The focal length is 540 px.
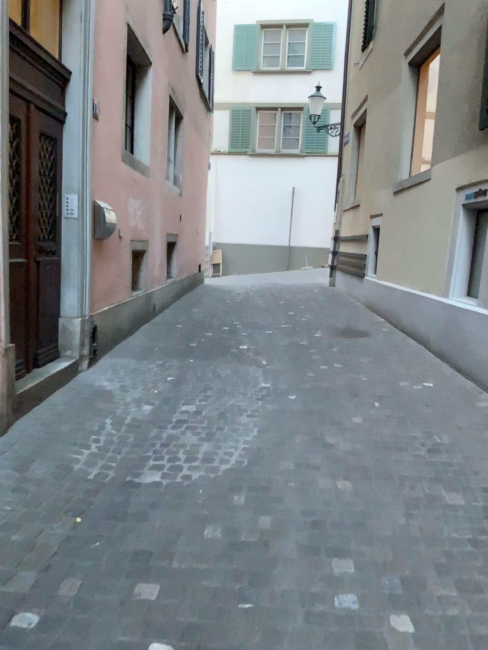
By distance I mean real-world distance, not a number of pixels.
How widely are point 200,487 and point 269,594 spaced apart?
876mm

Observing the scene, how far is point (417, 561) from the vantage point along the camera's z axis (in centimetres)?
228

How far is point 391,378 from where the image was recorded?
195 inches

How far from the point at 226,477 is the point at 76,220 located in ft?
8.86

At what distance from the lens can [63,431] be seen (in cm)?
340

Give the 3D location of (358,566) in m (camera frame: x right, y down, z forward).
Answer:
(0.47, 1.02, 2.24)

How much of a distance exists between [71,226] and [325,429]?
8.67ft

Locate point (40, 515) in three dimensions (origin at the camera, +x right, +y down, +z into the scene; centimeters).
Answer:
(-94, 92, 252)

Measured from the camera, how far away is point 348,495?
9.20ft

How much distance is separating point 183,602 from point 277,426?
1.81 meters

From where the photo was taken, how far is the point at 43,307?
3.98 m

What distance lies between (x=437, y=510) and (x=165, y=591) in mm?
1402

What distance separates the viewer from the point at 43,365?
3.95m

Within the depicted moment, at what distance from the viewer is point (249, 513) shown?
2.62 meters

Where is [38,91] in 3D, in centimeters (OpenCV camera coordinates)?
(-142, -157, 378)

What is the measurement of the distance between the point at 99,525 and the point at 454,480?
1.91m

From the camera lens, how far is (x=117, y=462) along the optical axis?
3.11m

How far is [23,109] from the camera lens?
347 centimetres
